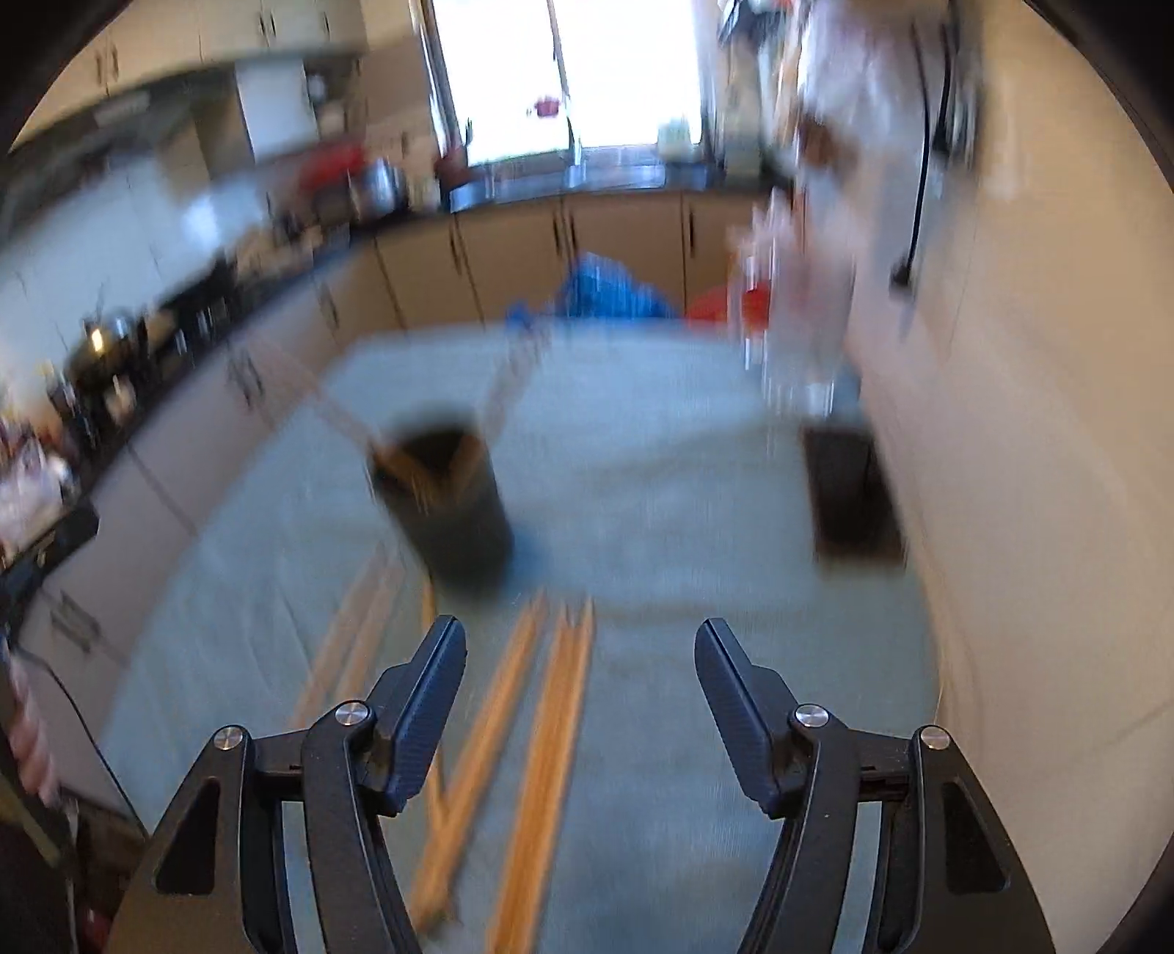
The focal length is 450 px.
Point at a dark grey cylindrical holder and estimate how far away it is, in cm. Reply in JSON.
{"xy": [462, 538], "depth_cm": 28.1}
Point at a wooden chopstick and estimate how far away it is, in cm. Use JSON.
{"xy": [478, 756], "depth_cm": 23.4}
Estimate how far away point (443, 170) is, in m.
1.36
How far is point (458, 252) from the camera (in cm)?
133.5
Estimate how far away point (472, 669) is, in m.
0.28
